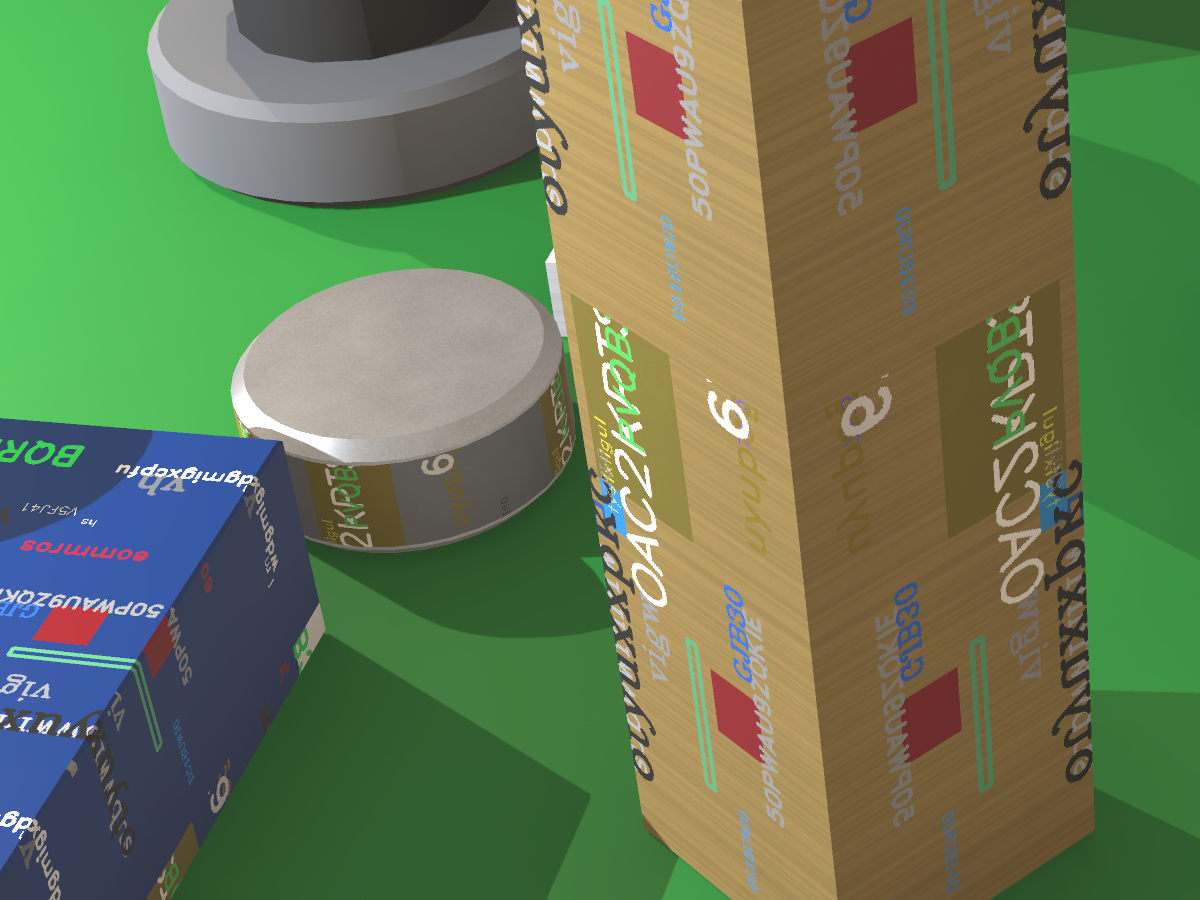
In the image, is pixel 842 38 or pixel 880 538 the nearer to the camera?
pixel 842 38

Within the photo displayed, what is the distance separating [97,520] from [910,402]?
0.215 m

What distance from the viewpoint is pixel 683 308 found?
525 millimetres

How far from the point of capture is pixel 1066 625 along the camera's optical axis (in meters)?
0.588

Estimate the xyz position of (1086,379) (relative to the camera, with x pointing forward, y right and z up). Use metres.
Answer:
(0.760, 0.125, 0.018)

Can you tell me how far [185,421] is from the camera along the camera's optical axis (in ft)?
2.611

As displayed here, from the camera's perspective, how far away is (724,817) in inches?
23.85

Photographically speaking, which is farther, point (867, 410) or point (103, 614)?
point (103, 614)

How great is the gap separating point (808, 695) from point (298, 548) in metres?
0.181

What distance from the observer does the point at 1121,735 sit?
0.649 m

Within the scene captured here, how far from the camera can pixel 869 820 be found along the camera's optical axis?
0.575 m

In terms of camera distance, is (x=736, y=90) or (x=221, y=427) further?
(x=221, y=427)

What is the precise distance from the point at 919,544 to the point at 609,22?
0.384ft

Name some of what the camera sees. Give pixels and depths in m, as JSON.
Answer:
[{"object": "can", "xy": [410, 406], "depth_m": 0.725}]

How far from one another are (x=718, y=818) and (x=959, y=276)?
0.463 ft

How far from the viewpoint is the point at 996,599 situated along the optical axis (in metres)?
0.571

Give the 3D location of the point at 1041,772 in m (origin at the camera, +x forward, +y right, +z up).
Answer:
(0.604, 0.090, -0.066)

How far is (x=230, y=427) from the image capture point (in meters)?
0.791
